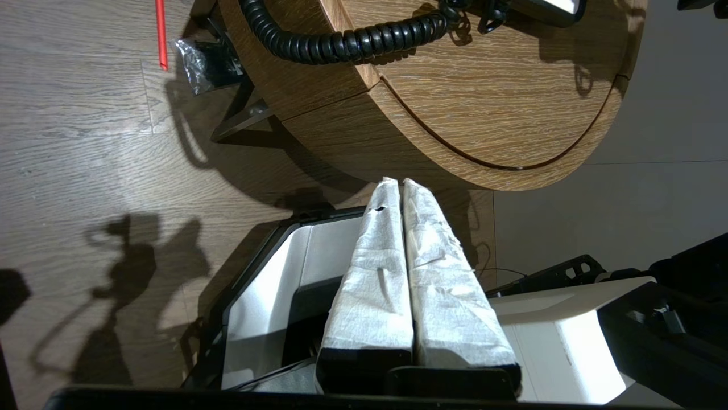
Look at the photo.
**Hey, which is nearer the camera, the spot at (307, 159) or the brown wood-plank floor @ (74, 131)?**
The brown wood-plank floor @ (74, 131)

**what depth is the spot at (199, 96) at
Use m.**
About 0.712 metres

